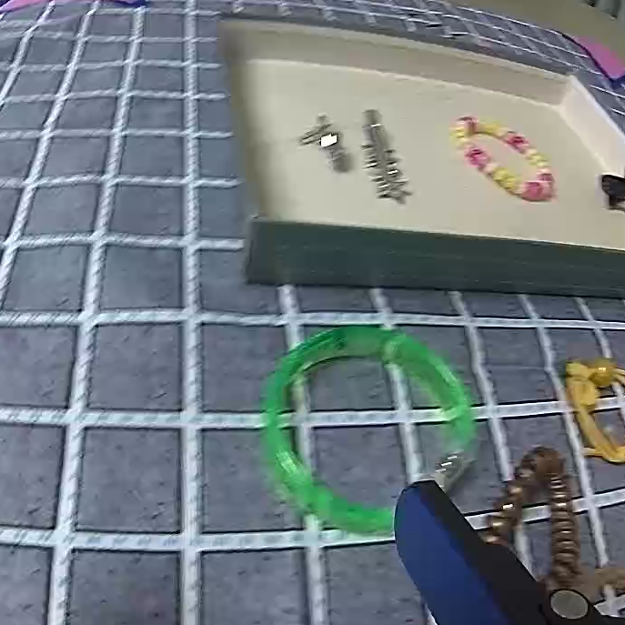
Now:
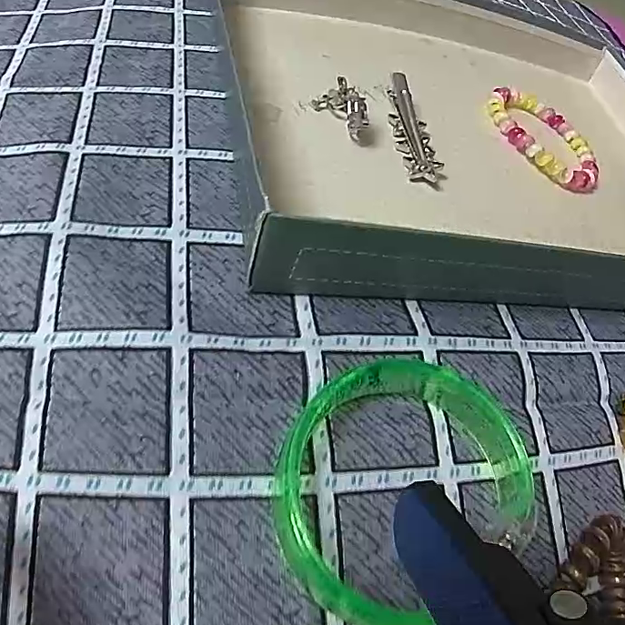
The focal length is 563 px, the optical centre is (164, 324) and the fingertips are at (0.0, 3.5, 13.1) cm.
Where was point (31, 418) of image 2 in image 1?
[79, 373]
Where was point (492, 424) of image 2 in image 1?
[443, 380]
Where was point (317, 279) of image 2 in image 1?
[298, 270]
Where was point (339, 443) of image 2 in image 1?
[314, 391]
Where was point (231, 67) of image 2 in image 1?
[234, 111]
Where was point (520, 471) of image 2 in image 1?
[463, 416]
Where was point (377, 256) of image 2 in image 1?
[345, 250]
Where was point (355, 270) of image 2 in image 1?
[328, 262]
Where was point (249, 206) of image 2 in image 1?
[245, 219]
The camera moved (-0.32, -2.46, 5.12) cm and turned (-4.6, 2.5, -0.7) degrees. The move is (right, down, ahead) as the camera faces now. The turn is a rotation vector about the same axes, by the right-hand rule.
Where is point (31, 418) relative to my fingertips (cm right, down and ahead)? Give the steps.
Same point in image 1: (79, 373)
Lens distortion: small
Corrected for the turn = (79, 373) rotated by (4.6, -2.5, 0.7) degrees = (54, 327)
Shift in y = 327 - 418 = -91 px
Pixels from centre = 327 - 324 = 3 px
Depth = (focal length × move down - pixels from centre × move ahead) / shift = (563 × (-2.46) - 3 × 5.12) / (-91) = (-1384.98 - 15.36) / (-91) = -1400.34 / (-91) = 15.4 cm
Right of the camera = (x - centre x) × depth / focal length = (31 - 164) × 15.4 / 563 = -3.6 cm
Down from the camera = (y - centre y) × depth / focal length = (418 - 324) × 15.4 / 563 = 2.6 cm
From the fingertips = (right, down, depth) - fingertips = (-3.6, 2.6, 15.4) - (0.0, 3.5, 13.1) = (-3.6, -0.9, 2.3) cm
Would closing now pinch that exact spot? no
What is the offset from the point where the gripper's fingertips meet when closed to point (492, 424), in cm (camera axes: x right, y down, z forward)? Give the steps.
Same point in image 1: (443, 380)
Lens distortion: too large to triangulate
Depth by eye ≈ 14.5 cm
Right of the camera ≈ 9.8 cm
Down from the camera ≈ 3.0 cm
From the fingertips = (right, down, depth) - fingertips = (9.8, 3.0, 14.5) - (0.0, 3.5, 13.1) = (9.8, -0.5, 1.4) cm
Would closing now pinch that exact spot? no
